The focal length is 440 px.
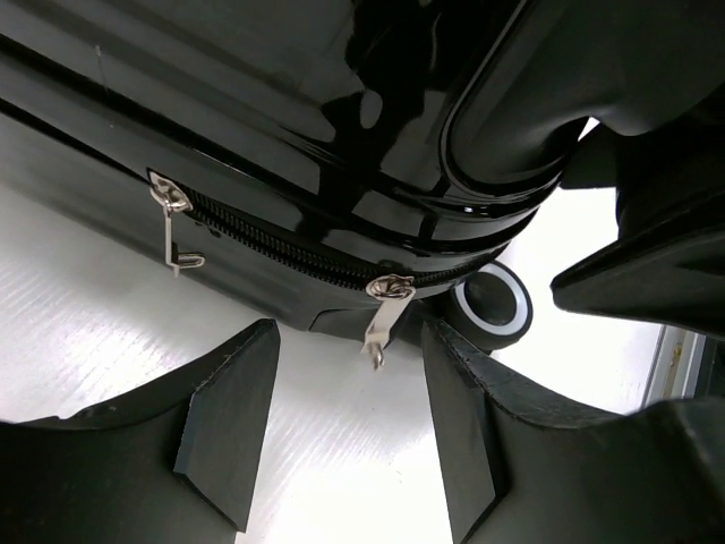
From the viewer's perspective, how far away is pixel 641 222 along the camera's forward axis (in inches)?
5.26

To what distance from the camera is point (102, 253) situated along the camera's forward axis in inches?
9.43

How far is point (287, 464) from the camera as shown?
0.228 m

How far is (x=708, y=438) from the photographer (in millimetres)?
31

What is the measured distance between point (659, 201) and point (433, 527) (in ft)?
0.648

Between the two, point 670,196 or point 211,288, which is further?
point 211,288

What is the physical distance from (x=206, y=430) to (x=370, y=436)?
0.176m

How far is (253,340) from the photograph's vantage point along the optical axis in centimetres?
12.1

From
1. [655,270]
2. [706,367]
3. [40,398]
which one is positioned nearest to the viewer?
[655,270]

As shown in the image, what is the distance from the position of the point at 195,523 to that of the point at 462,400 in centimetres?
5.6

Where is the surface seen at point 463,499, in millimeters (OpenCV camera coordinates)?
(20, 45, 91)

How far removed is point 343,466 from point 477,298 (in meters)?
0.127

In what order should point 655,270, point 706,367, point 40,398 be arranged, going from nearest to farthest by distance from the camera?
point 655,270, point 40,398, point 706,367

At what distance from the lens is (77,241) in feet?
0.780

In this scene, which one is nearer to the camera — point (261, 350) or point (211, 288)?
point (261, 350)

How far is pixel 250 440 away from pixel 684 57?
137 mm

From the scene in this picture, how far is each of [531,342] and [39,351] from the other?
0.966 ft

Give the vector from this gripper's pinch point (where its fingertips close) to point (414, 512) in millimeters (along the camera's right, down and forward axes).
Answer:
(32, 110, 88)

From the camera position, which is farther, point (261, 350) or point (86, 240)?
point (86, 240)

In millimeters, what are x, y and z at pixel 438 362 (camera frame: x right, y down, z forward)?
(20, 22, 119)

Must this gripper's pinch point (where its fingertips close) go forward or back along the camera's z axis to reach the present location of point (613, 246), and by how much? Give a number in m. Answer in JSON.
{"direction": "back", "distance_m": 0.029}

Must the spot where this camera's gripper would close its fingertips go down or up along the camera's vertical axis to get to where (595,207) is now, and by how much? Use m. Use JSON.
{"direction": "up", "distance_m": 0.083}

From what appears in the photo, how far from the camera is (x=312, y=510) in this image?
0.223 metres

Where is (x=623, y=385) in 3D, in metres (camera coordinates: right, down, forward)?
(0.189, 0.077, 0.321)

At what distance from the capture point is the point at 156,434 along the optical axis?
0.066 meters

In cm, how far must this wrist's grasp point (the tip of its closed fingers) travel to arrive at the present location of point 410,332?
13.9

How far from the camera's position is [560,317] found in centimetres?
33.2
